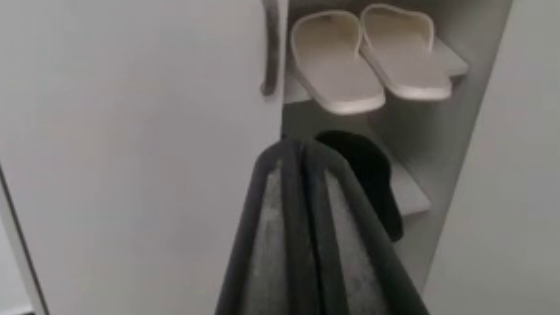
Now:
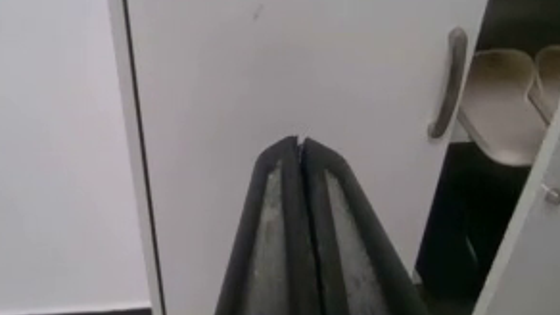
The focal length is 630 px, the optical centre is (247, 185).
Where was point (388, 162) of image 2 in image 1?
[230, 124]
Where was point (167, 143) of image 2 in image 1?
[11, 128]
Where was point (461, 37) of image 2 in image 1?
out of view
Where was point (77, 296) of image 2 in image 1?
out of view
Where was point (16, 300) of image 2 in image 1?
out of view
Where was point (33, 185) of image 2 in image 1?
out of view
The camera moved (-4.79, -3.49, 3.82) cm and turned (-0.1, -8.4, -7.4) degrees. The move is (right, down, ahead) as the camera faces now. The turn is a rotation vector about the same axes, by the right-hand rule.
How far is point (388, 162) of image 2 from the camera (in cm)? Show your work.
In image 1: (230, 124)
Lens distortion: small
Corrected for the turn = (230, 124) rotated by (0.1, 8.4, 7.4) degrees = (331, 127)
Disparity in x = 331 - 388 = -57 px
Pixels from centre = 331 - 247 = 84 px
Depth = (focal length * move right - pixels from centre * move ahead) / disparity = (630 * (-4.79) - 84 * 3.82) / (-57) = (-3017.7 - 320.88) / (-57) = -3338.58 / (-57) = 58.6 cm
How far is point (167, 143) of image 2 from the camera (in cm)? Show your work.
In image 1: (11, 128)
Lens distortion: small
Corrected for the turn = (11, 128) rotated by (0.1, 8.4, 7.4) degrees = (120, 106)
Disparity in x = 120 - 167 = -47 px
Pixels from centre = 120 - 247 = -127 px
Depth = (focal length * move right - pixels from centre * move ahead) / disparity = (630 * (-4.79) - (-127) * 3.82) / (-47) = (-3017.7 - (-485.14)) / (-47) = -2532.56 / (-47) = 53.9 cm
